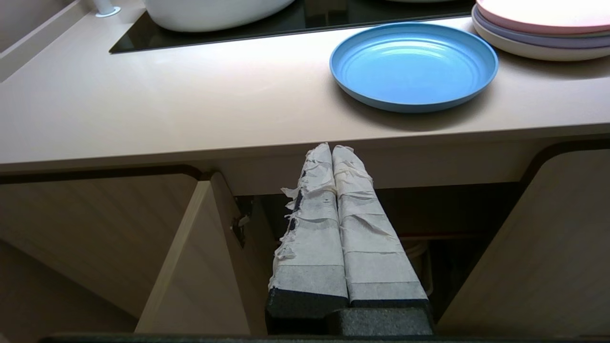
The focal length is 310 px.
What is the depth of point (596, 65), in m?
0.368
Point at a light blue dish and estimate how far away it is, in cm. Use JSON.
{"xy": [414, 65], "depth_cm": 40.9}
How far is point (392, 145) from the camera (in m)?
0.334
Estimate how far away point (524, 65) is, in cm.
38.6
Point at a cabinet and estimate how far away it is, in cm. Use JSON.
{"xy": [199, 257], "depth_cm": 34.9}
